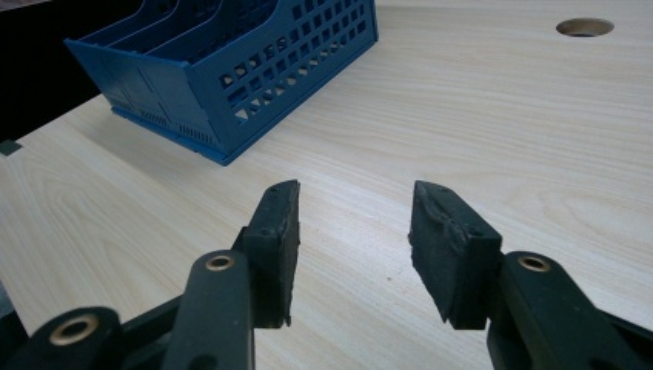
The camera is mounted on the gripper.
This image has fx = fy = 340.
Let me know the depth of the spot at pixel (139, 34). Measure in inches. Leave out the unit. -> 15.1
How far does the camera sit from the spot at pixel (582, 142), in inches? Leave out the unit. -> 9.4
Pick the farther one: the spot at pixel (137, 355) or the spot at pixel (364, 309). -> spot at pixel (364, 309)
